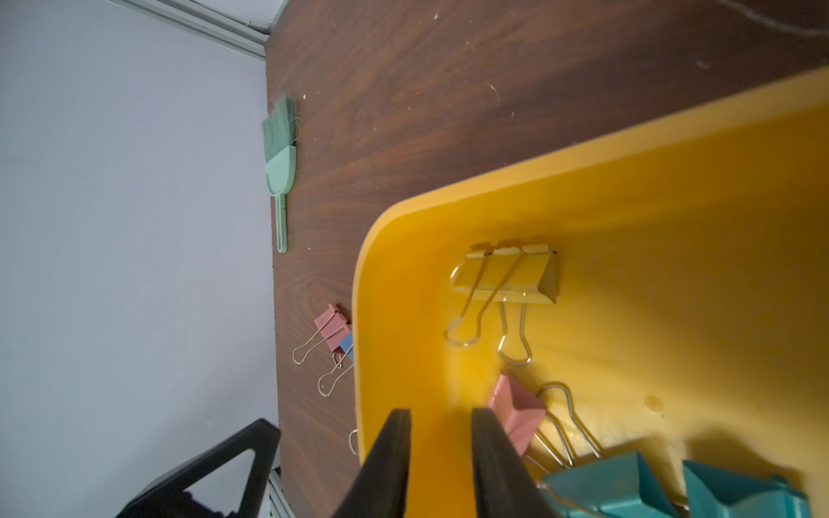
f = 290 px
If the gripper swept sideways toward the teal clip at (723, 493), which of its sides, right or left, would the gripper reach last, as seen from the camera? right
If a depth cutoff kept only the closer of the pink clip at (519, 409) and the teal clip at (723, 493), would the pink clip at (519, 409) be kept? no
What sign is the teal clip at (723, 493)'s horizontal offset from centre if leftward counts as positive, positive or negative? negative
